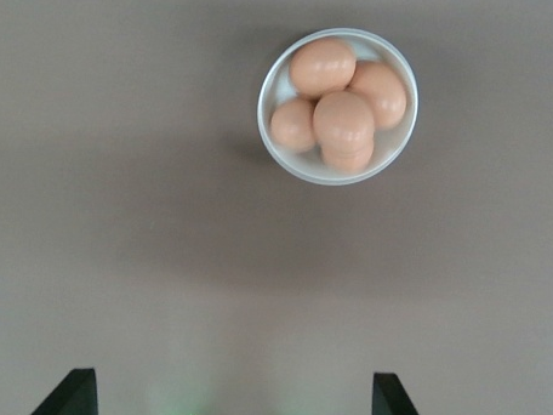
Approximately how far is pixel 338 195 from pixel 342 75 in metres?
0.133

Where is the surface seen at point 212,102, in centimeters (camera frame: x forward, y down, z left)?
(39.9, -8.9, 5.4)

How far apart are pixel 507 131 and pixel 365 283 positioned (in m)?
0.200

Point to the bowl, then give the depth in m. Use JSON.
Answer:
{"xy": [337, 177], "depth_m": 0.380}

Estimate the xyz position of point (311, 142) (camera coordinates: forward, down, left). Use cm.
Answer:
(36.3, -5.0, -2.6)

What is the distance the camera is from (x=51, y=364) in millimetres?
569

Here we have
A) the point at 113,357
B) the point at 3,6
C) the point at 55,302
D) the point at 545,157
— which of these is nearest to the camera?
the point at 3,6

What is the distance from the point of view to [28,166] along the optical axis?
43.1 centimetres

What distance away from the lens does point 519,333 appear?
0.528m

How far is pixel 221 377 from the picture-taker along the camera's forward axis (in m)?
0.576

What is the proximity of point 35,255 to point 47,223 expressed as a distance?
45mm

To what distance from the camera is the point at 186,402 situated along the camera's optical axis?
60.0 cm

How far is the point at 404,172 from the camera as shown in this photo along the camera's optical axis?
1.409ft

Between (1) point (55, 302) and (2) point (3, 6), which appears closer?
(2) point (3, 6)

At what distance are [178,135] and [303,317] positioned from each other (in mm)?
244

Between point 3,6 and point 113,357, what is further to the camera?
point 113,357

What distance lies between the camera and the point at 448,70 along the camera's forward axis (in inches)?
15.04

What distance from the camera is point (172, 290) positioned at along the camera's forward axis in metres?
0.505
